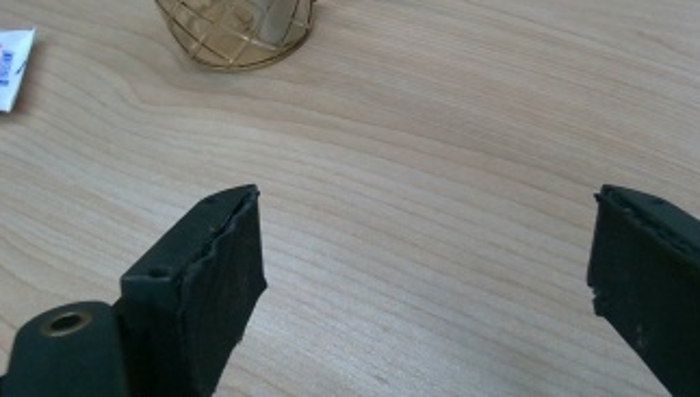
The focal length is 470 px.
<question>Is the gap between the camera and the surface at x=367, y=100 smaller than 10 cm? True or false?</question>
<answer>false</answer>
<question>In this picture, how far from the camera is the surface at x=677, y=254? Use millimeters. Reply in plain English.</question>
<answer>Relative to the camera, the surface at x=677, y=254 sits at a depth of 68 mm.</answer>
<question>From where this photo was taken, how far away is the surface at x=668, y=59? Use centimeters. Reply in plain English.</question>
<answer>The z-distance from the camera to the surface at x=668, y=59 is 19.8 cm.</answer>
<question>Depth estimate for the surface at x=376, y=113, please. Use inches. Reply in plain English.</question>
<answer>Looking through the camera, the surface at x=376, y=113 is about 7.9 in away.</answer>
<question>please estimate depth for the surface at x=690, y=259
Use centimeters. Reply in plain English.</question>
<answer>From the viewpoint of this photo, the surface at x=690, y=259 is 6.6 cm away.</answer>
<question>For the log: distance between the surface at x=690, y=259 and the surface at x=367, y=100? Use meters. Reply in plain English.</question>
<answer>As the crow flies, the surface at x=690, y=259 to the surface at x=367, y=100 is 0.154 m.</answer>
